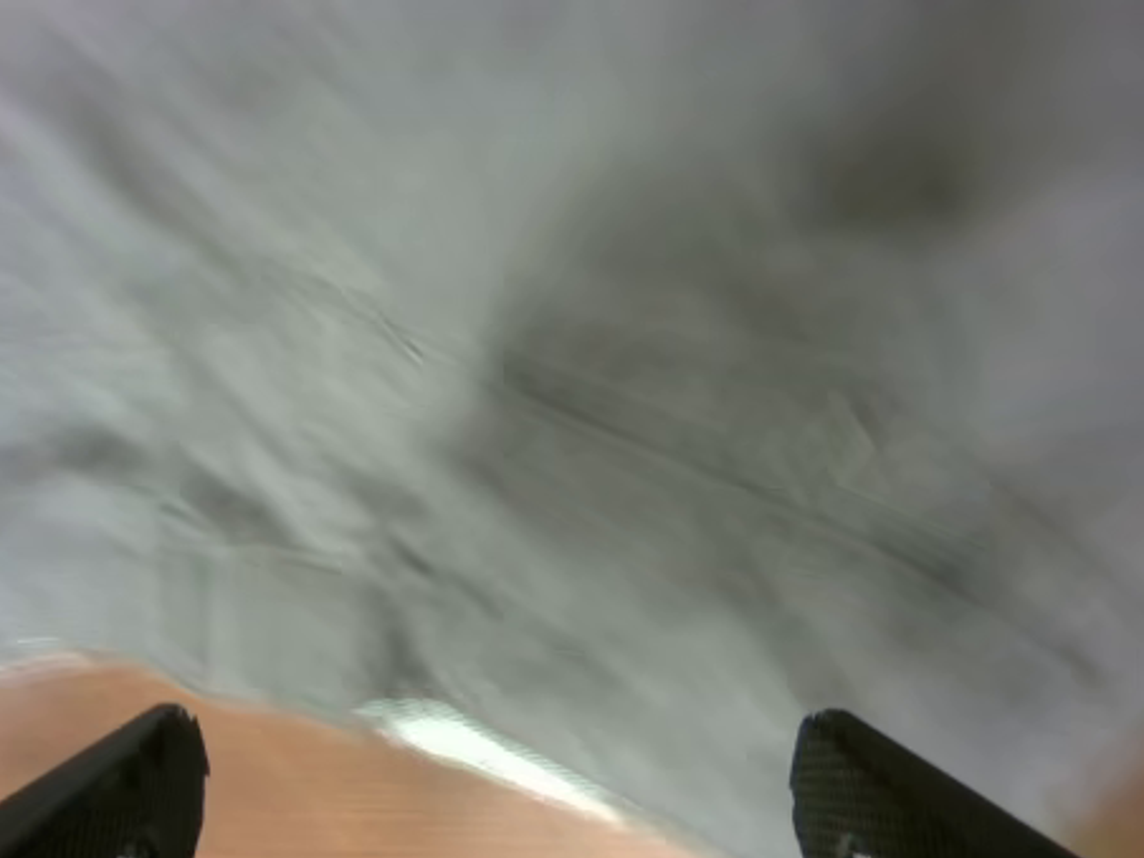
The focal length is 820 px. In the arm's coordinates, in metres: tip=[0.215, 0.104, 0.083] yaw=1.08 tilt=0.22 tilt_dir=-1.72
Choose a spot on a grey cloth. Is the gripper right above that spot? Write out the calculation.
Grey cloth: at (641, 375)
Where the gripper would land: (590, 412)
Offset right in the picture ≈ 0.010 m
Offset up in the picture ≈ 0.010 m
Picture right, in the arm's axes = (cos(yaw), sin(yaw)) = (cos(1.08), sin(1.08)) = (0.471, 0.882)
Picture up, in the arm's axes = (-sin(yaw), cos(yaw)) = (-0.882, 0.471)
Move = offset right × picture right + offset up × picture up = 0.010 × (0.471, 0.882) + 0.010 × (-0.882, 0.471) = (-0.004, 0.014) m
Goal = tip + move = (0.215, 0.104) + (-0.004, 0.014) = (0.211, 0.118) m
Length of the move = √((-0.004)² + 0.014²) = 0.015 m
Lined up (within 0.02 m)? 0.015 < 0.02, so yes
